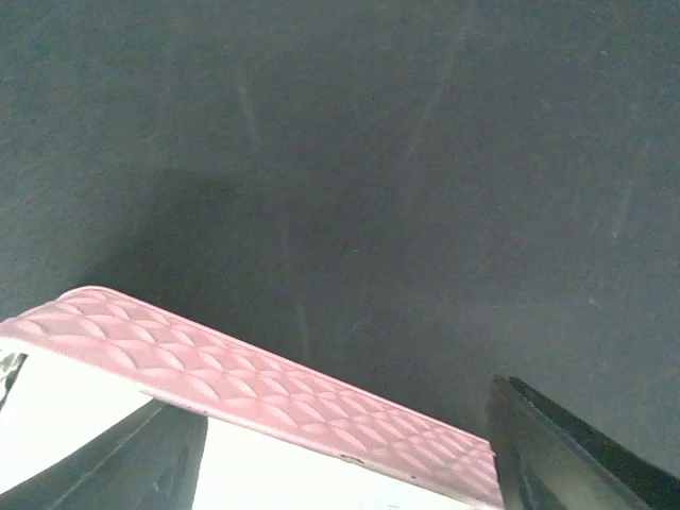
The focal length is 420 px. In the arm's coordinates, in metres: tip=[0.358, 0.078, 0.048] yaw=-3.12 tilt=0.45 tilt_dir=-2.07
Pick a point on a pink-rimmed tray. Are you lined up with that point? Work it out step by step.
Pink-rimmed tray: at (183, 363)
Where the gripper would land: (318, 351)
Gap right in the image ≈ -0.037 m
Gap up in the image ≈ 0.010 m, ignoring height (the point only appears below the landing spot because of the viewpoint)
Image right, in the arm's axes = (cos(yaw), sin(yaw)) = (cos(-3.12), sin(-3.12)) = (-1.000, -0.022)
Image up, in the arm's axes = (-sin(yaw), cos(yaw)) = (0.022, -1.000)
Move = gap right · image right + gap up · image up = -0.037 · (-1.000, -0.022) + 0.010 · (0.022, -1.000) = (0.037, -0.009) m
New position = tip + move = (0.358, 0.078) + (0.037, -0.009) = (0.395, 0.069) m
Length of the move = √(0.037² + (-0.009)²) = 0.038 m
Lined up (within 0.02 m)? 0.038 ≥ 0.02, so no
